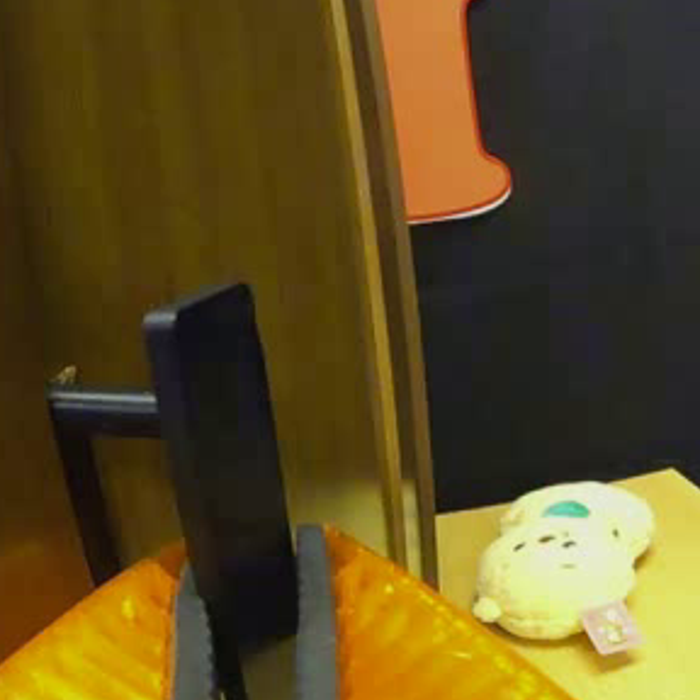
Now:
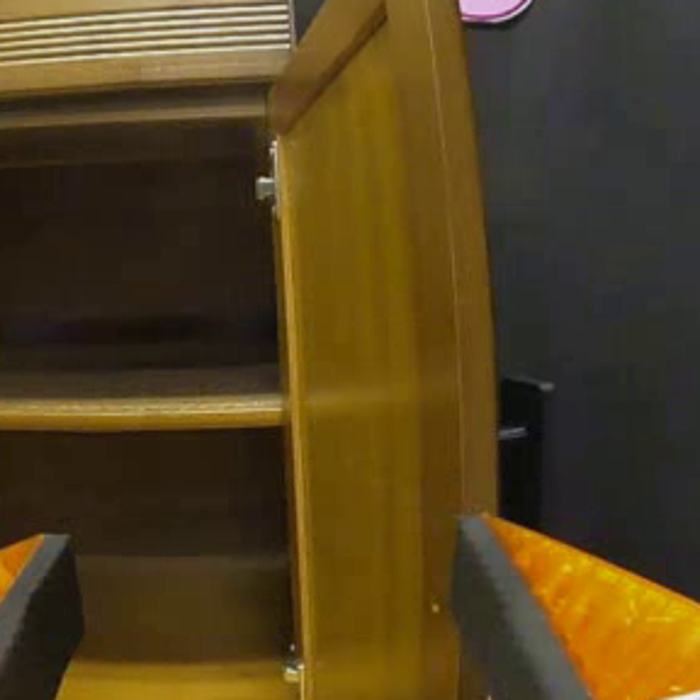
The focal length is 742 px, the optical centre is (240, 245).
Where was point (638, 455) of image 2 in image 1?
out of view
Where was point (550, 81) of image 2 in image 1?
out of view
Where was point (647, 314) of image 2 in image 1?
out of view
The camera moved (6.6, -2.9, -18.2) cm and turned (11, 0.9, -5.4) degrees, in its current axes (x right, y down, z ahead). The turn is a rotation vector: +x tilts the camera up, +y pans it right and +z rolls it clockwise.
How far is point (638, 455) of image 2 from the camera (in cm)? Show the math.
In image 1: out of view, so can't triangulate
Depth by eye ≈ 84.3 cm
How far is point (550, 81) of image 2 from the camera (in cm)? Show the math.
In image 1: out of view, so can't triangulate
Depth by eye ≈ 89.5 cm
